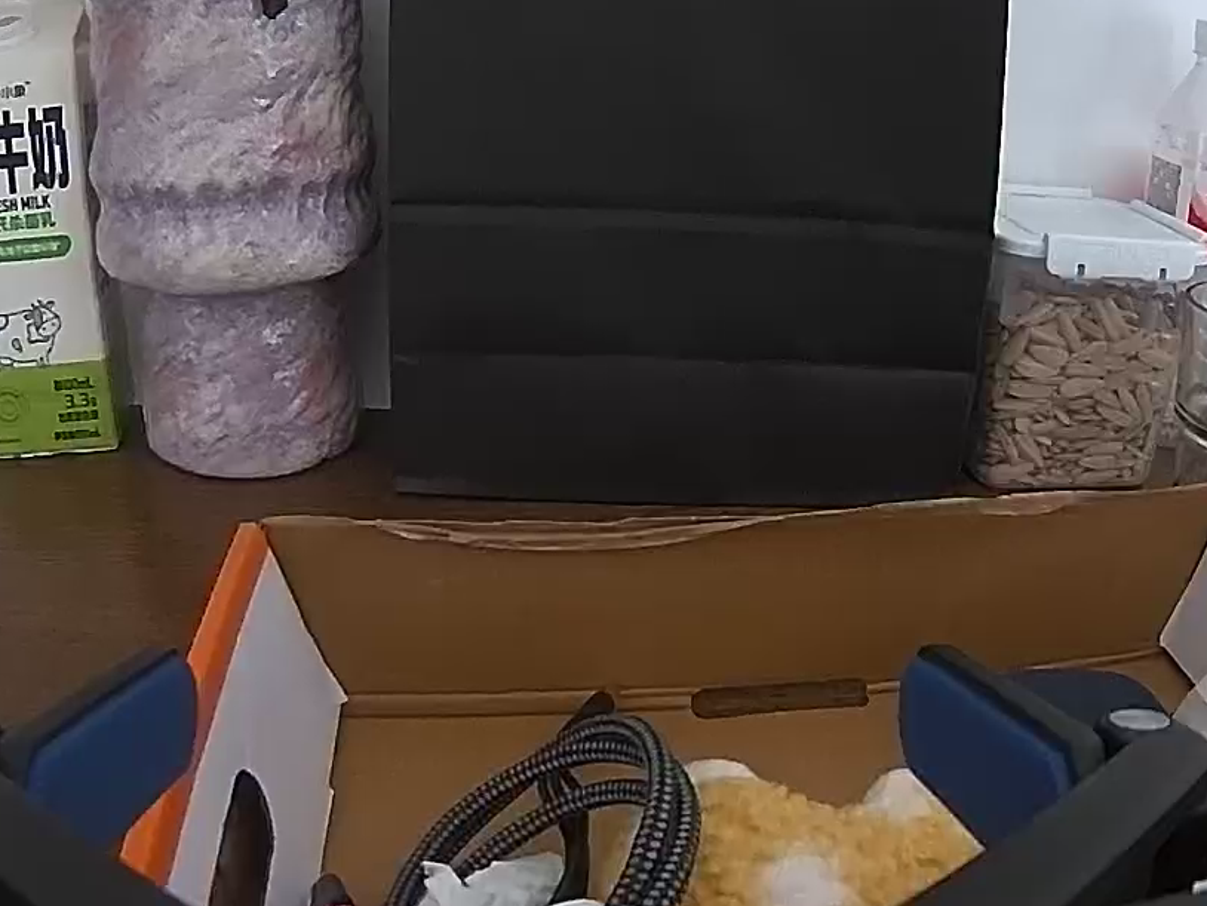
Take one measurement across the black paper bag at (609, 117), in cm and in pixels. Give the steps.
Physical size ≈ 25.0 cm
Endpoints: (391, 112), (1000, 128)
Size in pixels = √((1000 - 391)² + (128 - 112)²) = 609 px
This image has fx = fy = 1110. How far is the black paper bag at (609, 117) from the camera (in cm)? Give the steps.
Depth = focal length × physical size / size in pixels = 1110 × 25.0 / 609 = 45.6 cm
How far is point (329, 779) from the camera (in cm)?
31.0
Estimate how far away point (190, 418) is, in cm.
49.3
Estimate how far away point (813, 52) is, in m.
0.421
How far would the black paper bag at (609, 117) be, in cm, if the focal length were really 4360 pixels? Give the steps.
Depth = focal length × physical size / size in pixels = 4360 × 25.0 / 609 = 179.0 cm
